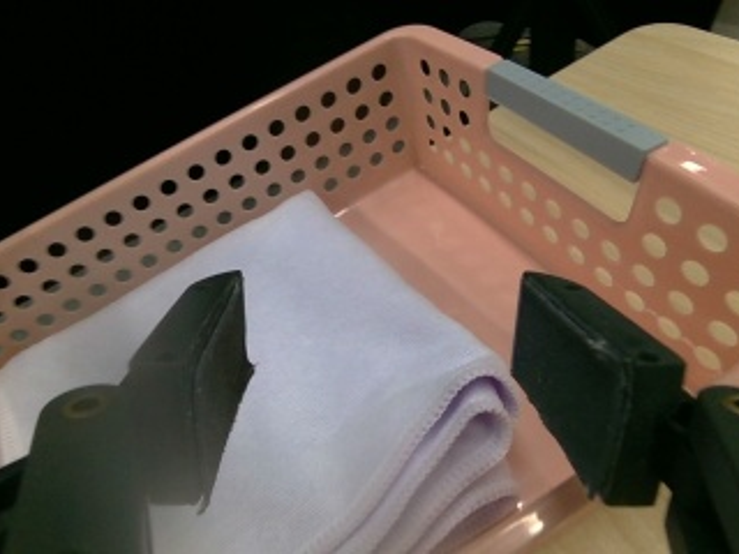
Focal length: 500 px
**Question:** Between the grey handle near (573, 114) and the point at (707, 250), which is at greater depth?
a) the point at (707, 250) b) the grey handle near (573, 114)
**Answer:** b

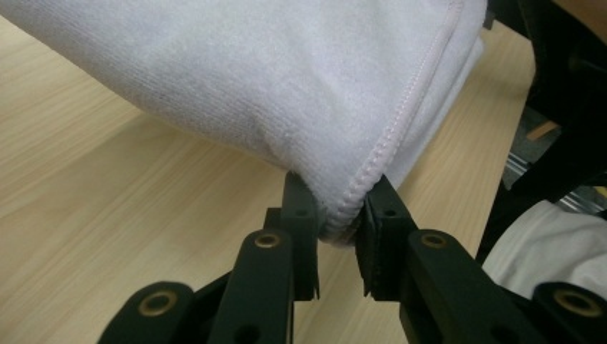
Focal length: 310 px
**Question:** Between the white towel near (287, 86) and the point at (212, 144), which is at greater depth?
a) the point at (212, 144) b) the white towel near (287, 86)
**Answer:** a

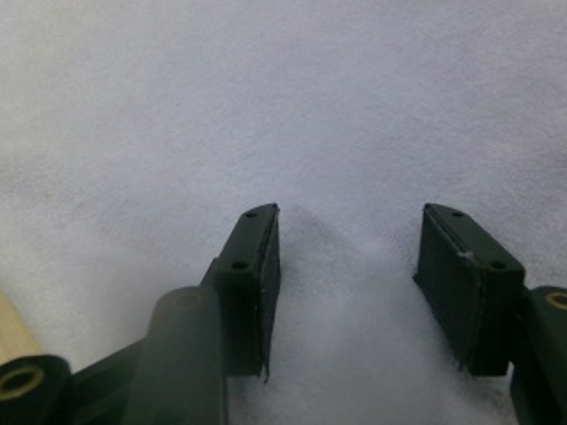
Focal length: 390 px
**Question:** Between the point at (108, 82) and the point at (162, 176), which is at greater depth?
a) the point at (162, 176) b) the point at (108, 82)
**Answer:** b

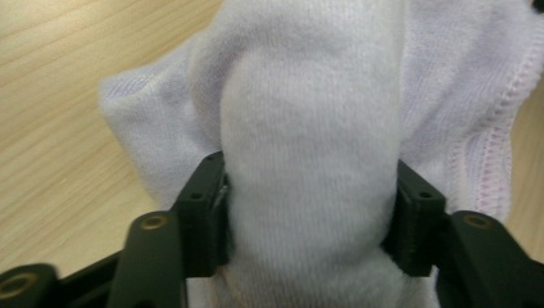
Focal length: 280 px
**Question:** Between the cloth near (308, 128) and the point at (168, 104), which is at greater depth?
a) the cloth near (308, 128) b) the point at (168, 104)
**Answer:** b

